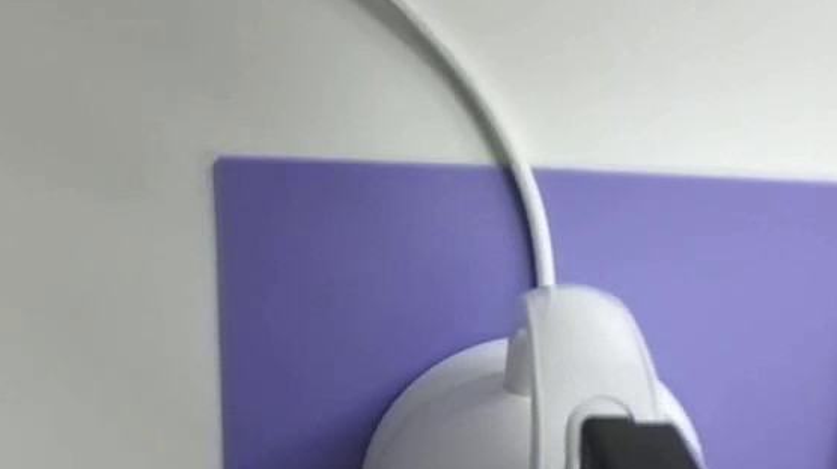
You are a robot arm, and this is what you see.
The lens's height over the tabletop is 0.389 metres.
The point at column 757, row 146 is 0.000 metres above the tabletop.
